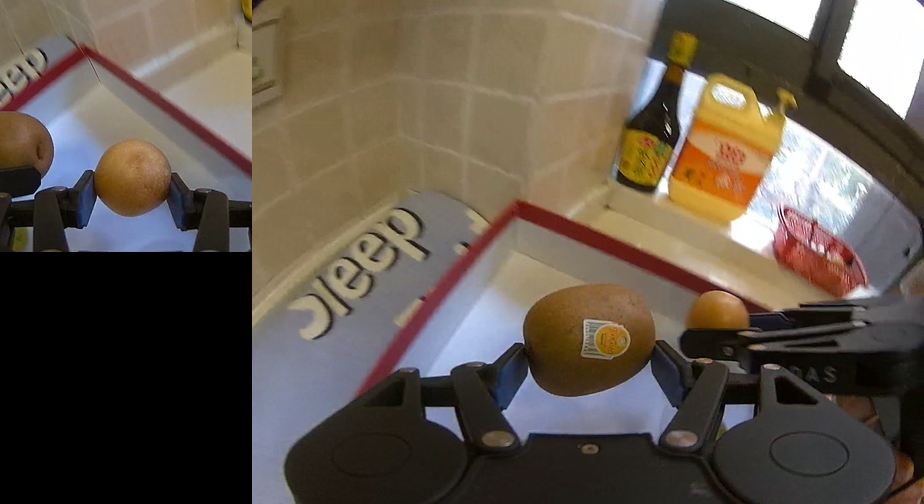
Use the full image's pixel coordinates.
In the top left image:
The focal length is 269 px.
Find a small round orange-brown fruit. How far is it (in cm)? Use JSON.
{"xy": [133, 177], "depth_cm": 11.9}
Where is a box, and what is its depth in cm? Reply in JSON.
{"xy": [167, 110], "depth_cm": 23.0}
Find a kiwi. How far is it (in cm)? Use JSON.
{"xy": [10, 141], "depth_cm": 15.9}
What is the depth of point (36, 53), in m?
0.41
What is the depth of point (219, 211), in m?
0.08
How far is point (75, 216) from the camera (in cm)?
9.5
